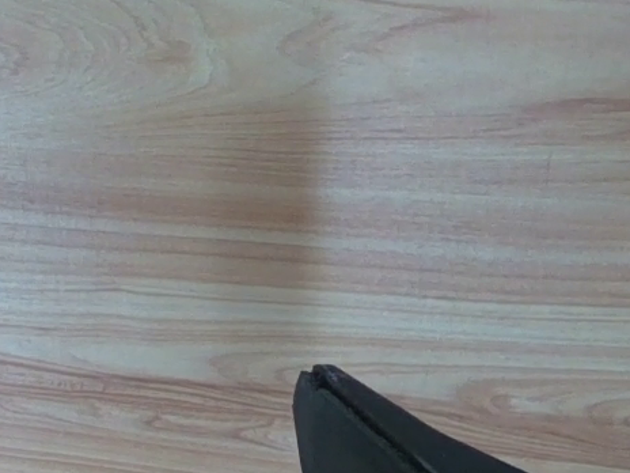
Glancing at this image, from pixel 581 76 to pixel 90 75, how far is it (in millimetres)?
140

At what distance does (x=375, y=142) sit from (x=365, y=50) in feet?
0.086

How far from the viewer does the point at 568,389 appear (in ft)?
0.943

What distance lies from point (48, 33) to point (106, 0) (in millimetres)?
20

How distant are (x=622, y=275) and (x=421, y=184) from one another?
0.209ft

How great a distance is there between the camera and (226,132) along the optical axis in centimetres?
26.6

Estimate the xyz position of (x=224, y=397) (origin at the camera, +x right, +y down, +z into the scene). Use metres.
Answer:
(-0.029, 0.052, 0.281)

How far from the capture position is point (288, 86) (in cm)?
26.5

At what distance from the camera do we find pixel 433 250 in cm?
27.7

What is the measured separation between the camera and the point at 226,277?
0.274 m

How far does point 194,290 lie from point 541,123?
11.1cm

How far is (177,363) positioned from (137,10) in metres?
0.110

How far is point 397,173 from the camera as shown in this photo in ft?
0.893

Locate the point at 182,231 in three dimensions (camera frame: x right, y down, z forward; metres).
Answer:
(-0.041, -0.002, 0.270)

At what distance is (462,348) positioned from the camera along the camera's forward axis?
0.283 metres

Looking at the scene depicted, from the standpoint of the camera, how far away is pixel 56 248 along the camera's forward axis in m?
0.268

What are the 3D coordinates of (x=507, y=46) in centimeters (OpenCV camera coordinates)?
(5.1, -5.3, 26.8)

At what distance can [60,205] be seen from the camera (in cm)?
26.6
